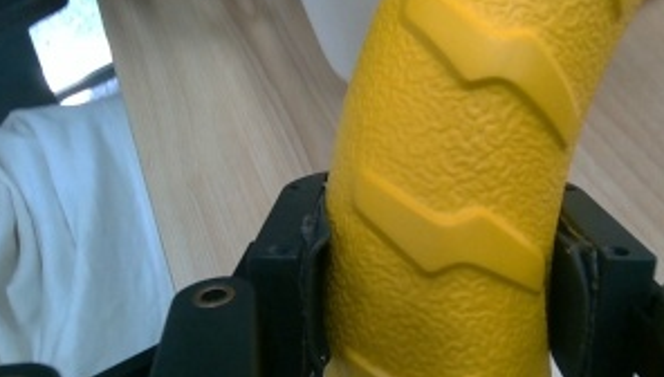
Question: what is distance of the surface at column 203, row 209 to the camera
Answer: Looks like 26.9 centimeters.

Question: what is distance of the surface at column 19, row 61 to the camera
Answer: Looks like 48.3 centimeters.

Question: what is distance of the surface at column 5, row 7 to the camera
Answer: Looks like 44.9 centimeters.

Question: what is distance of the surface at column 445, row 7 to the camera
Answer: Looks like 6.5 centimeters.

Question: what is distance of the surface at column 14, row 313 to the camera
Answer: Looks like 30.0 centimeters.

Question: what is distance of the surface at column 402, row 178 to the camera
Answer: Looks like 7.1 centimeters.

